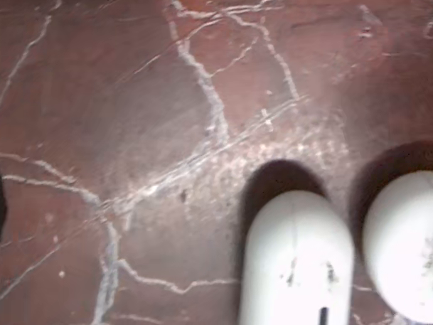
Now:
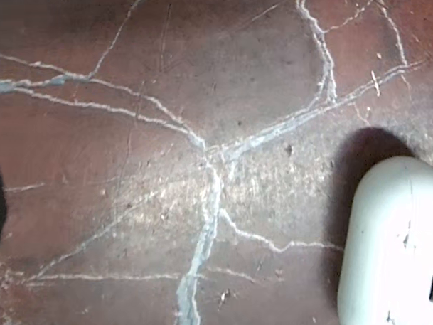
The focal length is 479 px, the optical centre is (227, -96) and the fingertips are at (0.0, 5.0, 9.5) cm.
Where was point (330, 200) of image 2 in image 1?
[230, 238]
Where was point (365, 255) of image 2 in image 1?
[256, 294]
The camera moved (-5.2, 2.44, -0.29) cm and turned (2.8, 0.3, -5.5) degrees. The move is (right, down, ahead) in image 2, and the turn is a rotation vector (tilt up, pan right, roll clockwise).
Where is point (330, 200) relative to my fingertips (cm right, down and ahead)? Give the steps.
Same point in image 1: (230, 238)
Lens distortion: small
With the camera's turn undone = (230, 238) rotated by (-2.8, -0.3, 5.5) degrees = (193, 273)
Parallax in x = 193 - 330 = -137 px
Pixels from centre = 193 - 227 = -34 px
Depth = (focal length × move right - pixels from centre × move ahead) / parallax = (479 × (-5.2) - (-34) × (-0.29)) / (-137) = (-2490.8 - 9.86) / (-137) = -2500.66 / (-137) = 18.3 cm
Right of the camera ≈ 3.9 cm
Down from the camera ≈ 10.6 cm
From the fingertips = (right, down, depth) - fingertips = (3.9, 10.6, 18.3) - (0.0, 5.0, 9.5) = (3.9, 5.6, 8.8) cm
Would closing now pinch that exact spot? no
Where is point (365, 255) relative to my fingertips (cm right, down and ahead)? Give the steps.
Same point in image 1: (256, 294)
Lens distortion: small
With the camera's turn undone = (256, 294) rotated by (-2.8, -0.3, 5.5) degrees = (214, 335)
Parallax in x = 214 - 365 = -151 px
Pixels from centre = 214 - 227 = -13 px
Depth = (focal length × move right - pixels from centre × move ahead) / parallax = (479 × (-5.2) - (-13) × (-0.29)) / (-151) = (-2490.8 - 3.77) / (-151) = -2494.57 / (-151) = 16.5 cm
Right of the camera ≈ 4.7 cm
Down from the camera ≈ 11.3 cm
From the fingertips = (right, down, depth) - fingertips = (4.7, 11.3, 16.5) - (0.0, 5.0, 9.5) = (4.7, 6.3, 7.0) cm
Would closing now pinch that exact spot? no
